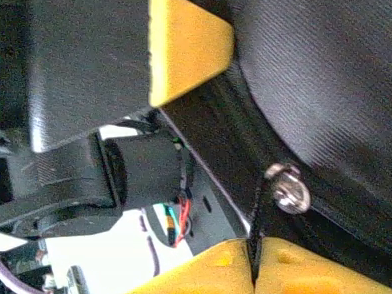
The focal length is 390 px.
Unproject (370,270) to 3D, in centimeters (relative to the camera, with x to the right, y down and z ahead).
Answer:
(4.6, 3.3, 10.1)

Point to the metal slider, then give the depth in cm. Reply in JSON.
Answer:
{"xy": [289, 191], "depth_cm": 11.1}

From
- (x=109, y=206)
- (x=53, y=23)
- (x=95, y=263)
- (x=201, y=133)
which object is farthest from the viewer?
(x=95, y=263)

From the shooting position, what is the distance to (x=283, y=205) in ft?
0.368

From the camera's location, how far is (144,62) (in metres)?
0.112

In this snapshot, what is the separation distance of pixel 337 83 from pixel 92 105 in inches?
2.74

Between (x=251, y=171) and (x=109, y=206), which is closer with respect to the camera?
(x=251, y=171)

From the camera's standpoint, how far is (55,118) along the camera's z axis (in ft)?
0.374

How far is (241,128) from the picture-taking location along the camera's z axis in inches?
4.92

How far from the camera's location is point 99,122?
0.117 m

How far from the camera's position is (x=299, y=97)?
111 mm

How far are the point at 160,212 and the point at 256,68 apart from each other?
312mm

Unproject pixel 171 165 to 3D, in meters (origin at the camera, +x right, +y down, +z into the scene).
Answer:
(-0.019, 0.015, 0.334)

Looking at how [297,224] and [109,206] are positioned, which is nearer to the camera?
[297,224]

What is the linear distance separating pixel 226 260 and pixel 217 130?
5.4 cm

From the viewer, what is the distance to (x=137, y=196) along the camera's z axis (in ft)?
1.063

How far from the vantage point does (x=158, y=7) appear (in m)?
0.107
